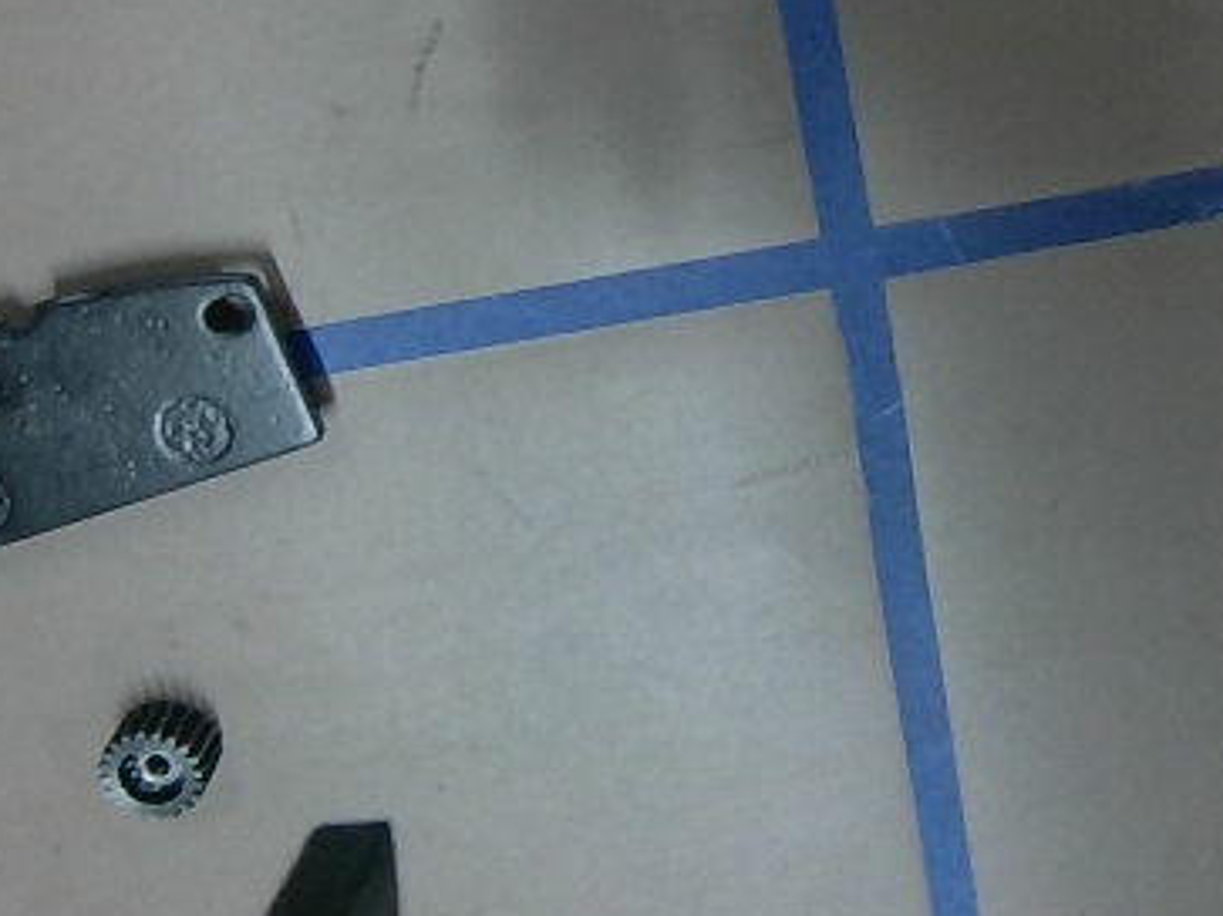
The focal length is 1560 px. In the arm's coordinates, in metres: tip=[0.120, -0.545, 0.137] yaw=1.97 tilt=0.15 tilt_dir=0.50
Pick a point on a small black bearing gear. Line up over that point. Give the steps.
Small black bearing gear: pixel (163, 752)
Spot straight below the gripper: (798, 388)
Gap right in the image ≈ -0.129 m
Gap up in the image ≈ -0.070 m
Image right, in the arm's axes = (cos(yaw), sin(yaw)) = (cos(1.97), sin(1.97)) = (-0.389, 0.921)
Image up, in the arm's axes = (-sin(yaw), cos(yaw)) = (-0.921, -0.389)
Move = gap right × image right + gap up × image up = -0.129 × (-0.389, 0.921) + (-0.070) × (-0.921, -0.389) = (0.115, -0.092) m
Target = tip + move = (0.120, -0.545) + (0.115, -0.092) = (0.235, -0.637) m
Length of the move = √(0.115² + (-0.092)²) = 0.147 m
Already lined up (within 0.02 m)? 0.147 ≥ 0.02, so no
